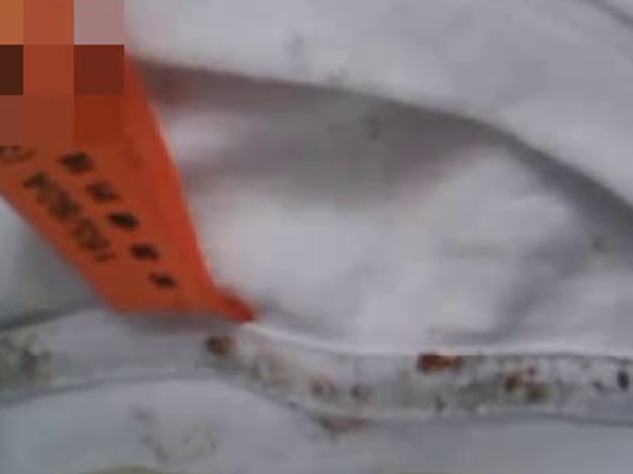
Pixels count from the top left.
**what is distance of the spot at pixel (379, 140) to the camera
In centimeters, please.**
11.0 centimeters.

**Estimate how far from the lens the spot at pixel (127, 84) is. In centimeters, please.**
10.0 centimeters.

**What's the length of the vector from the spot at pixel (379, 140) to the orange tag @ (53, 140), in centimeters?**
3.6 centimeters.

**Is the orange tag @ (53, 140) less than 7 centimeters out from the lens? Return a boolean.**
False

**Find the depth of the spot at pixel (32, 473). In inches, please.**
5.3 inches.

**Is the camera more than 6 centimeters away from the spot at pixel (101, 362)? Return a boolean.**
True

